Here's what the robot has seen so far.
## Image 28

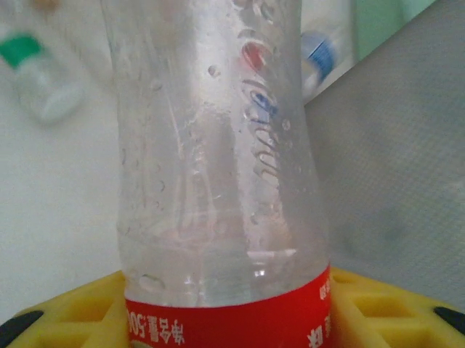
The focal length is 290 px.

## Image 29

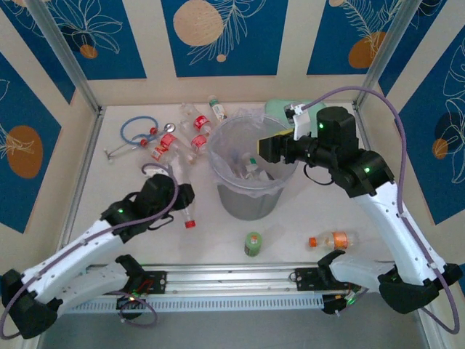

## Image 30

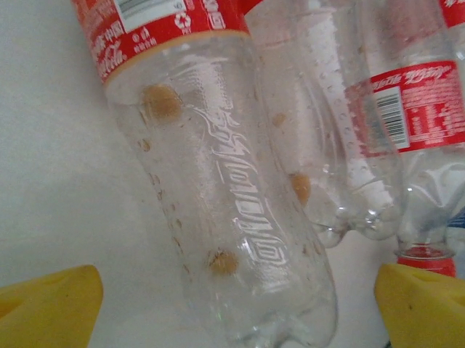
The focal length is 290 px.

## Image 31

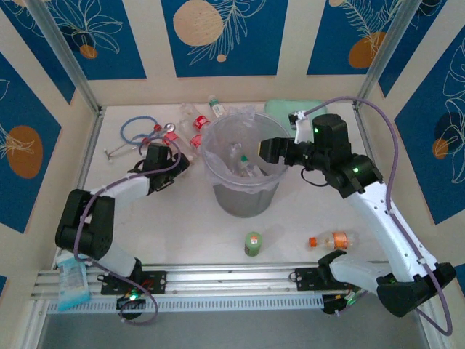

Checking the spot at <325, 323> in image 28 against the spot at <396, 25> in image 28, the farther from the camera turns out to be the spot at <396, 25> in image 28.
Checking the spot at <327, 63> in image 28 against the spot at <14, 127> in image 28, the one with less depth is the spot at <14, 127> in image 28.
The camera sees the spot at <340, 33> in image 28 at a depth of 43.2 cm.
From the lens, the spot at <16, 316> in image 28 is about 6.3 cm away.
